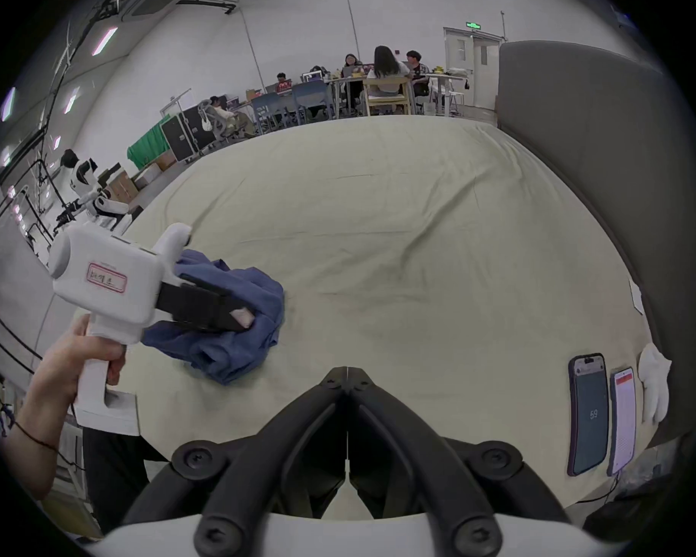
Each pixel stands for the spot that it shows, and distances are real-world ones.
Input: dist point (208, 296) to point (416, 97)?
Output: 421.4 cm.
Input: Report the depth difference of point (194, 391) with respect to point (249, 428).
Output: 3.2 cm.
Input: Tell me how far into the scene point (428, 384) sits, measured from the camera.
Output: 20.7 cm.
Input: For the log: distance between point (428, 384) and point (249, 428)?
Output: 21.4 cm.
Input: How far off is point (416, 97) from whoever took this picture?
Output: 273.0 cm.
